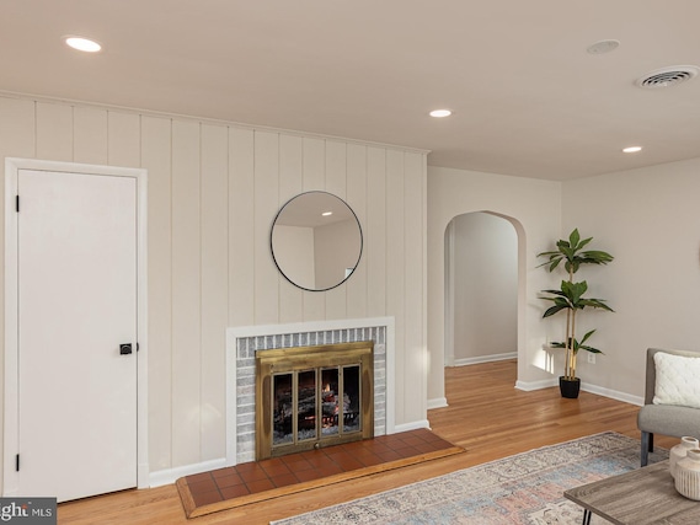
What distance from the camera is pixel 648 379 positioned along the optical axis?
11.7 ft

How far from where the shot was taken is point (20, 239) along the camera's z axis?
279 cm

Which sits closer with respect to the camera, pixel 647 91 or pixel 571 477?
pixel 647 91

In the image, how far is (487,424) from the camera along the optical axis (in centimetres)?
424

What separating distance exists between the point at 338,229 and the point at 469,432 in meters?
2.06

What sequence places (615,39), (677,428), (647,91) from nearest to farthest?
(615,39) < (647,91) < (677,428)

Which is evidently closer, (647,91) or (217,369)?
(647,91)

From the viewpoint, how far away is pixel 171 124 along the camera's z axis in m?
3.16

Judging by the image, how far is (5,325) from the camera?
2.75 metres

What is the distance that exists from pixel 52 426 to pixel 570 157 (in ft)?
14.6

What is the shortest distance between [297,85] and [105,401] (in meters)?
2.22

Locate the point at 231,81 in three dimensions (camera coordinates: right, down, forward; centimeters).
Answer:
(-62, -95, 254)

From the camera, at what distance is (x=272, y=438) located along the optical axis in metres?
3.45

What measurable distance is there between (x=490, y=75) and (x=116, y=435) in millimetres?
3032

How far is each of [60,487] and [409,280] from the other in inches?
108

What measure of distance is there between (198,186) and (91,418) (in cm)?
159

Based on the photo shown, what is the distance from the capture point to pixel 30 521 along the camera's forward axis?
2660 mm

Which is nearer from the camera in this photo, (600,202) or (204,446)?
(204,446)

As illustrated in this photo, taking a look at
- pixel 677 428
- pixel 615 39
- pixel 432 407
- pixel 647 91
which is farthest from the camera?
pixel 432 407

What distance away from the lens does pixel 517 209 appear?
528 cm

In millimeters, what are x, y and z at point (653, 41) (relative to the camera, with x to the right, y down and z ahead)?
(1283, -935, 1981)

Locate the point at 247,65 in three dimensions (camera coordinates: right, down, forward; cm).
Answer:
(-49, -95, 232)

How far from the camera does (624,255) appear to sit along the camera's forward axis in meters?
4.90
